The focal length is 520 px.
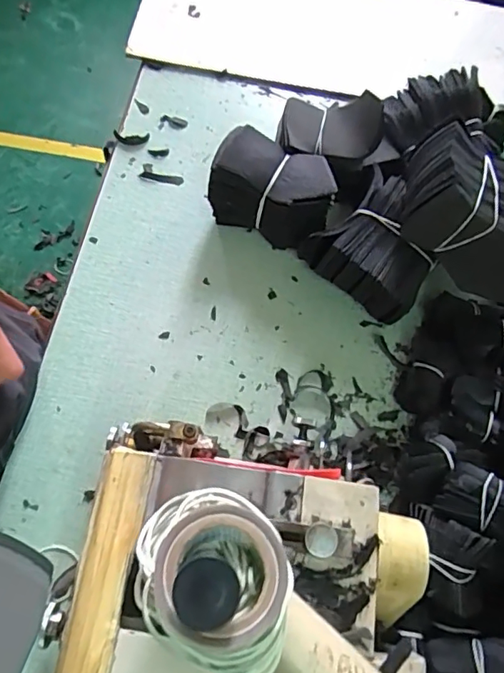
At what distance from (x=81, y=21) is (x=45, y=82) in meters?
0.236

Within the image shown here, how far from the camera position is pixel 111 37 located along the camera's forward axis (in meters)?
1.550

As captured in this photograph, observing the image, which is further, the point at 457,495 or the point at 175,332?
the point at 175,332

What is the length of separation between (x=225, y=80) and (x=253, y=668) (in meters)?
0.676

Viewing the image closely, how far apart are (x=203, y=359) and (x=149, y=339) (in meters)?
0.064

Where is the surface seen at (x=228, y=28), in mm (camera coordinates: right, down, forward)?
(-40, -528, 886)

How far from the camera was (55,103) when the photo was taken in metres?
1.546

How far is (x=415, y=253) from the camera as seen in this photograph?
21.58 inches

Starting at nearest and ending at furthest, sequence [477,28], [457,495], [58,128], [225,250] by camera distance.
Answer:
[457,495] → [225,250] → [477,28] → [58,128]

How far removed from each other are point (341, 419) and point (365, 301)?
0.138 m

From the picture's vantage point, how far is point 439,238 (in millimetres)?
498

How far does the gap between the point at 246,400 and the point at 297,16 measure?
636mm

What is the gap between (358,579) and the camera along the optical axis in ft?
1.221

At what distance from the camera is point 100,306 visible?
0.583m

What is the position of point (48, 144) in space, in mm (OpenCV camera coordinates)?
(-586, -551, 1483)

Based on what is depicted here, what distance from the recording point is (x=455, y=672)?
0.424 meters

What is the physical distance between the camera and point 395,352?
0.584 m

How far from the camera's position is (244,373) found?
22.34 inches

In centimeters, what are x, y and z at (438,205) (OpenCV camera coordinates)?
(16.8, -11.8, 46.5)

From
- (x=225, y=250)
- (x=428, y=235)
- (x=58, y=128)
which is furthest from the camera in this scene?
(x=58, y=128)

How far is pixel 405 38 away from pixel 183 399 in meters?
0.665

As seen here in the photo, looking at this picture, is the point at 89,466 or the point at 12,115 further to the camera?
the point at 12,115

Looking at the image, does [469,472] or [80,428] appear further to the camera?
[80,428]
